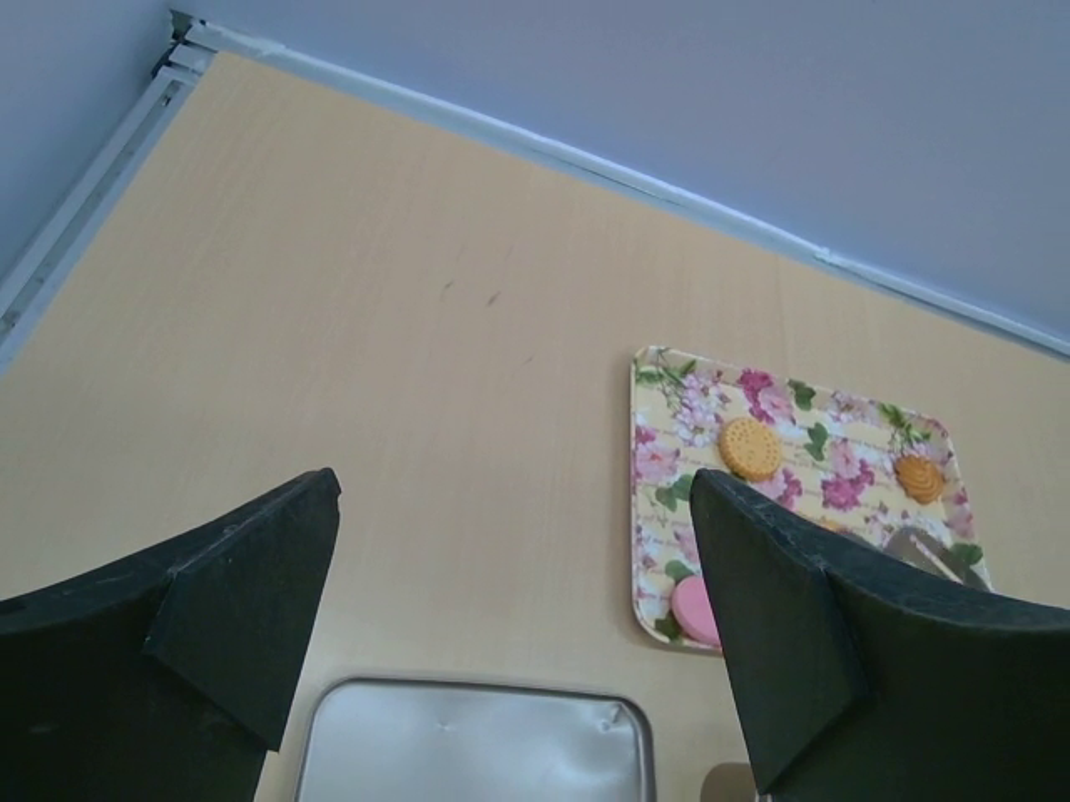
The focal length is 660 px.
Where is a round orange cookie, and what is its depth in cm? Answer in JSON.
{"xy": [748, 446], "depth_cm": 47.3}
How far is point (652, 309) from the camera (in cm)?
52.5
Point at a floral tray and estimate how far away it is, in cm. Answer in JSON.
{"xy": [841, 438], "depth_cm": 52.1}
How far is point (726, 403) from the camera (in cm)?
49.9
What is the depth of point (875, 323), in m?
0.608
